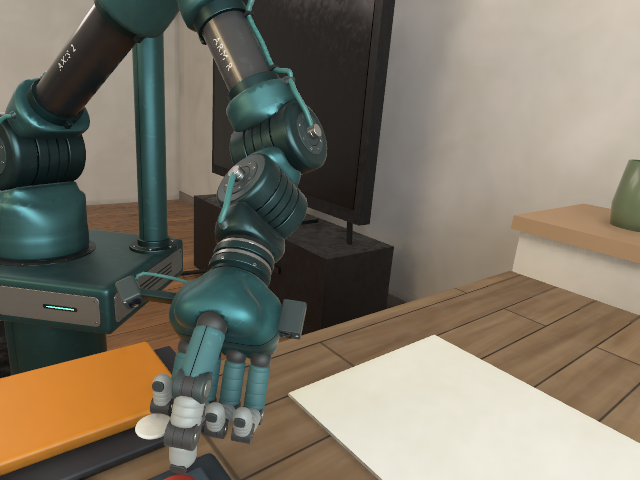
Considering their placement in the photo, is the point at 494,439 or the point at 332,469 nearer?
the point at 332,469

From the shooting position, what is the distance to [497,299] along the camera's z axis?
87.8 centimetres

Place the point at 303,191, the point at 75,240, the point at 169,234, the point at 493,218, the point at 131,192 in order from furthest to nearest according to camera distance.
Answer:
the point at 131,192, the point at 169,234, the point at 303,191, the point at 493,218, the point at 75,240

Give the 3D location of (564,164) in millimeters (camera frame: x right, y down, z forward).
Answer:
(963, -297, 1761)

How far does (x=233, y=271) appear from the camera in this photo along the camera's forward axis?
1.268 ft

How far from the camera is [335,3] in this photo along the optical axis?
1850mm

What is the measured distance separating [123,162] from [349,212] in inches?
130.05

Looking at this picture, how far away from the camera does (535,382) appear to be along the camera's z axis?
60.7 centimetres

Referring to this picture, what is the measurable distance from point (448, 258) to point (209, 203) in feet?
4.700

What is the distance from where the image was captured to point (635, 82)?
5.078 ft

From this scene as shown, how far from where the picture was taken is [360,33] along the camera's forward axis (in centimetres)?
176.1

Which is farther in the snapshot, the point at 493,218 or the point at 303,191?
the point at 303,191

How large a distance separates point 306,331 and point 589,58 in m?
1.576

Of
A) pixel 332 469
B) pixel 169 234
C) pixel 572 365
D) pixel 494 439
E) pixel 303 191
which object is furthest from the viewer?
pixel 169 234

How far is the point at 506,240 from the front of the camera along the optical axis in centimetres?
198.9

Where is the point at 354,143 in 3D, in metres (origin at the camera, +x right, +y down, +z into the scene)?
(0.144, -0.402, 1.862)

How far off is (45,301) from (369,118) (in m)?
1.385

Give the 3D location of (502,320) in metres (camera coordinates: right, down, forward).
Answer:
(0.321, 0.142, 0.787)

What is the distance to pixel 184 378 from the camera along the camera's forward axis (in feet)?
1.072

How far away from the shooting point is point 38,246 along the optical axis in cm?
74.7

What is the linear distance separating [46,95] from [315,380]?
57.2 cm

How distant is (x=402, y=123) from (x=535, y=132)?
719 mm

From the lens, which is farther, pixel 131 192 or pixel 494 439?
pixel 131 192
